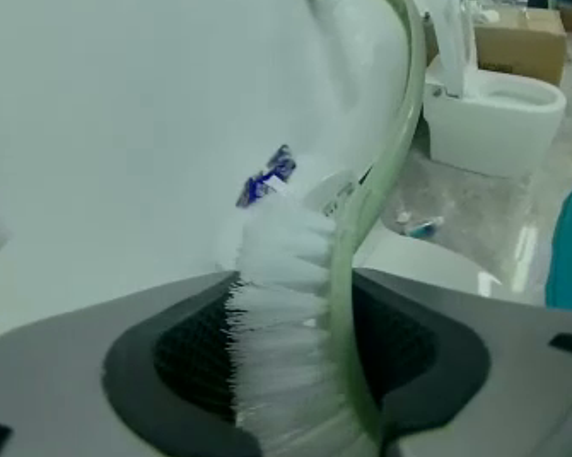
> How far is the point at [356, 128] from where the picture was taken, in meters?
Looks like 1.093 m.
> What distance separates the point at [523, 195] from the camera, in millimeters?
Somewhere near 1027 mm.
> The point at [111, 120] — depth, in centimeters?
I'd say 47.3 cm.
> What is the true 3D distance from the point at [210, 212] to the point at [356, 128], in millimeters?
It comes to 754 mm.
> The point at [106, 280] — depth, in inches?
Estimated at 25.8 in.
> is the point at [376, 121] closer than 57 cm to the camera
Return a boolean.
false
